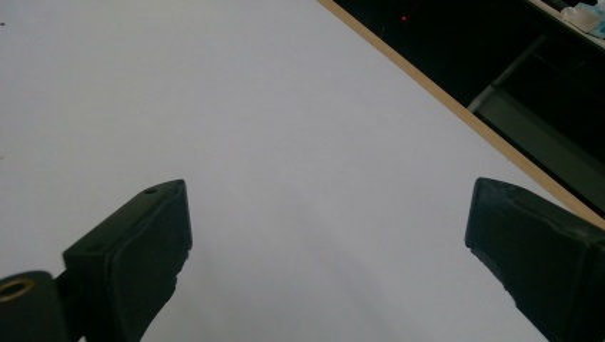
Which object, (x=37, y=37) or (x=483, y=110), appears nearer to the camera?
(x=37, y=37)

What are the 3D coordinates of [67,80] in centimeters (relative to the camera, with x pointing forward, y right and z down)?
(20.6, -15.7, -6.1)

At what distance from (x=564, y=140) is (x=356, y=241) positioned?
1.618 metres

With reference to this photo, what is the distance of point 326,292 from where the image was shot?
18.0 cm

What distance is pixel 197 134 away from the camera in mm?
219

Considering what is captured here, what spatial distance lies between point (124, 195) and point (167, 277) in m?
0.115

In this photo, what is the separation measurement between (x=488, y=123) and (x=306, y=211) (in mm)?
1628

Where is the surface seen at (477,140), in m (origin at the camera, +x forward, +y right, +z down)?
(0.381, 0.217, -0.038)

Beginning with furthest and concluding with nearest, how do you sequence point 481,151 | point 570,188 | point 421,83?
point 570,188, point 421,83, point 481,151

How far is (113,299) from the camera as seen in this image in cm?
5.7

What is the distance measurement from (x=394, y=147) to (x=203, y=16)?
24.0 cm

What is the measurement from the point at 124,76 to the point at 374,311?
236 millimetres

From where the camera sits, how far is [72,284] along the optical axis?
5.7 cm

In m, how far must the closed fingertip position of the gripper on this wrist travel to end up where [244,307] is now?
0.087

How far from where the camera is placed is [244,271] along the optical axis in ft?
0.557

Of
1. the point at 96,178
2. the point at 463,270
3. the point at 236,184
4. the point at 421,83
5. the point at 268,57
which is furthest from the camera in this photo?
the point at 421,83

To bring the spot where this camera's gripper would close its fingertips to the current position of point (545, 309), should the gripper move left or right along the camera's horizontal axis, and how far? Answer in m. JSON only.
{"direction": "right", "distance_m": 0.044}

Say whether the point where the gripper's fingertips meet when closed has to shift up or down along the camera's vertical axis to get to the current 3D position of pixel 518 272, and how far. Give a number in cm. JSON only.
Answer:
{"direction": "down", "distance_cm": 1.8}

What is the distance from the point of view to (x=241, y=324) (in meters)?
0.152

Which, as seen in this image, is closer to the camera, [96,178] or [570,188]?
[96,178]

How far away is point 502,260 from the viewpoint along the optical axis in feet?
0.256

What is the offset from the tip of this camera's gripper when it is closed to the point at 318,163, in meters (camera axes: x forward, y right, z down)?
(0.136, 0.005, -0.013)

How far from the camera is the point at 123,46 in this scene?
9.77 inches

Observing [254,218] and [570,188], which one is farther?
[570,188]

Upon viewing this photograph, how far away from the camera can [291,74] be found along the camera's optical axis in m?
0.316

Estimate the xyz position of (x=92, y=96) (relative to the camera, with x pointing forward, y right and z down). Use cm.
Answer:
(20.6, -14.0, -5.0)

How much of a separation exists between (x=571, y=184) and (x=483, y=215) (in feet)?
5.725
